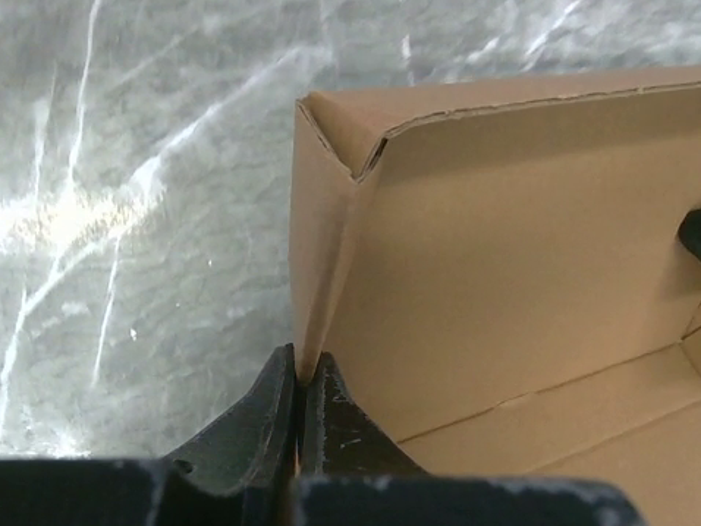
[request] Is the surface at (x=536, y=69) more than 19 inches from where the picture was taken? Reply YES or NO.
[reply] NO
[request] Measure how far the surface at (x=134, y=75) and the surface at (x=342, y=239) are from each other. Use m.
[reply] ~0.148 meters
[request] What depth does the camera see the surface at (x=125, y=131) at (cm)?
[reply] ~21.7 centimeters
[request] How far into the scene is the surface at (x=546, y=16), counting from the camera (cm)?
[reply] ~27.2 centimeters
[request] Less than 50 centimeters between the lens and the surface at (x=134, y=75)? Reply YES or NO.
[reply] YES
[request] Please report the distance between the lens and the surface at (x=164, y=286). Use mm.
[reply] ~220 millimeters
